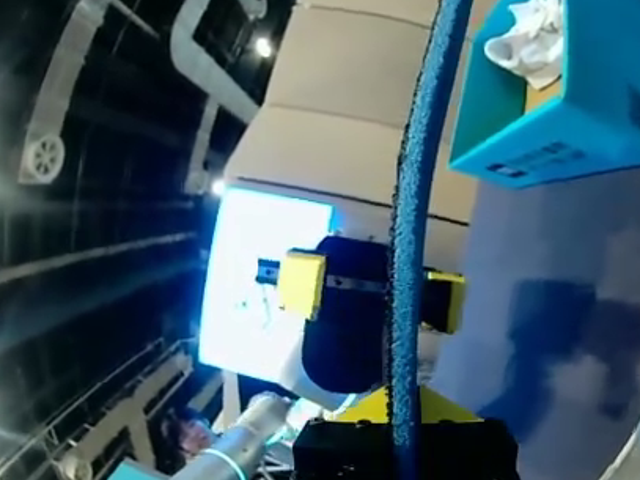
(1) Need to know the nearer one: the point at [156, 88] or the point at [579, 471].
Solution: the point at [579, 471]
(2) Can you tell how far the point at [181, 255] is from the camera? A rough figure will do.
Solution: approx. 5.0 m
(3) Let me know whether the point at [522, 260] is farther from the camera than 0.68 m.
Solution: no
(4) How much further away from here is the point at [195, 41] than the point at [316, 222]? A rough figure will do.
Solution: approx. 2.1 m
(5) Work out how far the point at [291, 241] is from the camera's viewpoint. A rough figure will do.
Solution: approx. 1.8 m
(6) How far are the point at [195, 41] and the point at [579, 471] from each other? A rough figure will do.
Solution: approx. 5.3 m
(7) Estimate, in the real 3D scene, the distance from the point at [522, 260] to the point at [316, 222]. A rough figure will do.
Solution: approx. 1.4 m
